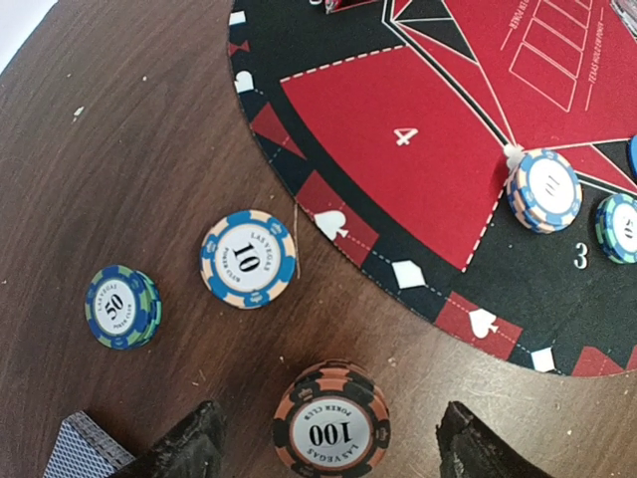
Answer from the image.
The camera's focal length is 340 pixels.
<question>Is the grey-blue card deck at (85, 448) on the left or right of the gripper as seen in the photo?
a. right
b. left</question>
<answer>b. left</answer>
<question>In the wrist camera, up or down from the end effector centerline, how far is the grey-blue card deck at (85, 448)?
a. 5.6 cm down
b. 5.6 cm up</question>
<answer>a. 5.6 cm down</answer>
